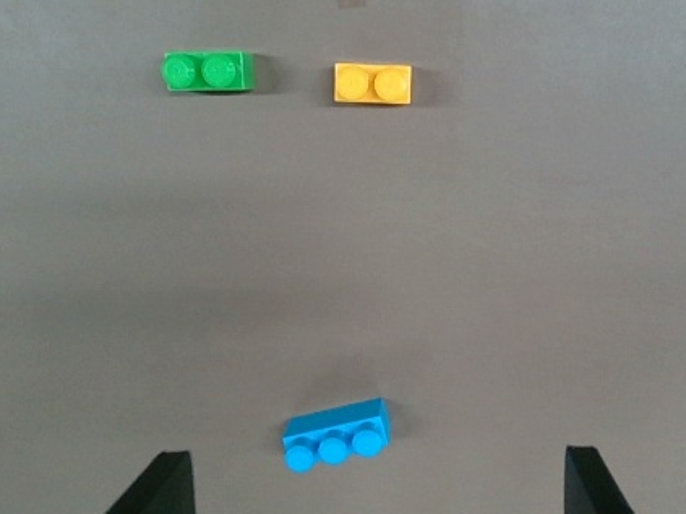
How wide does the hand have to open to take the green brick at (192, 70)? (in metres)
Approximately 0.032 metres.

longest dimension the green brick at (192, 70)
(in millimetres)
Probably 72 millimetres.

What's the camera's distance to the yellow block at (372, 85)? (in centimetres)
That's 51.5 centimetres.

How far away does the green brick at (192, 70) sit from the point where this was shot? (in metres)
0.497 metres or so.

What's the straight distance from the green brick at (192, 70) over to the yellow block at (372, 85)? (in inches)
Looks like 5.6 inches.

